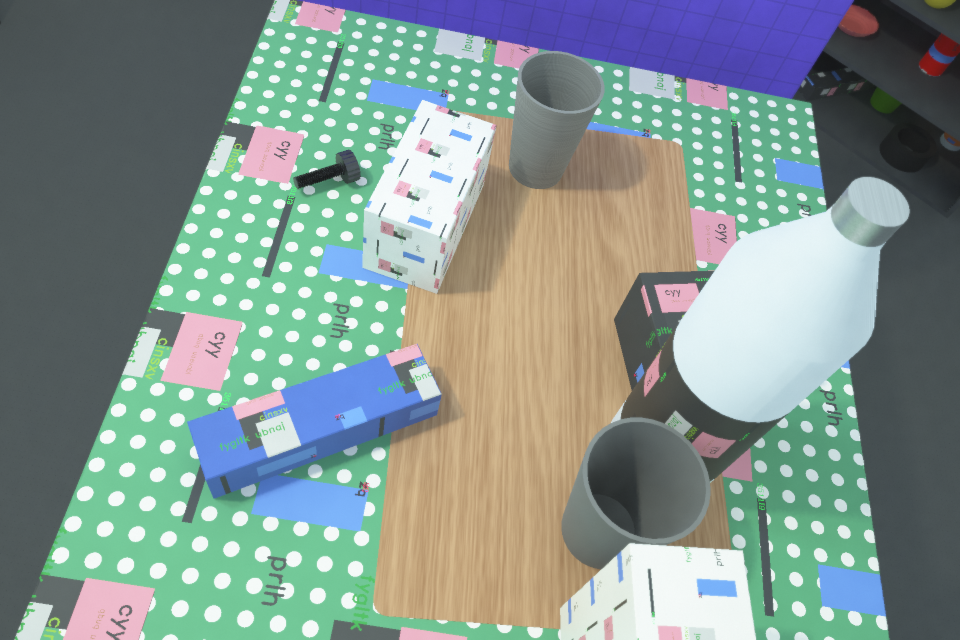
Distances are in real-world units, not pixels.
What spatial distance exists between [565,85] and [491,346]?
25.2 cm

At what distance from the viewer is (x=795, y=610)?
1.930ft

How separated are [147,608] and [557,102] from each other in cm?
53.4

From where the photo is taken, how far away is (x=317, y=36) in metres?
0.831

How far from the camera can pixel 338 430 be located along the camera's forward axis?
22.34 inches

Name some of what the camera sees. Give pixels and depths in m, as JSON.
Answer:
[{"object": "cup", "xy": [634, 491], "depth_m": 0.587}]

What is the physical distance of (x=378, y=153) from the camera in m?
0.760

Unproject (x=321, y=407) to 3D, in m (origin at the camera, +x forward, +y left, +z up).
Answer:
(0.575, 0.114, -0.063)

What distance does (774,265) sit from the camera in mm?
413

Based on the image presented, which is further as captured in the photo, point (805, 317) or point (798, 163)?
point (798, 163)

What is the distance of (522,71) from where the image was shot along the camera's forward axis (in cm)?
68.8

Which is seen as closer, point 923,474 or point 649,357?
point 649,357

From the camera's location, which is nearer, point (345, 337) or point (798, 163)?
point (345, 337)

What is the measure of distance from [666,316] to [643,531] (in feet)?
0.534

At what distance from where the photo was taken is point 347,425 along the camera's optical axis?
0.570 m

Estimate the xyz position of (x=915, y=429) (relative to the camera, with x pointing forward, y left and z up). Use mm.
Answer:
(1480, -806, -203)

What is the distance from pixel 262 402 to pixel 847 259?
1.279ft

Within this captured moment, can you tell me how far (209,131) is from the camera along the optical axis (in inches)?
63.27
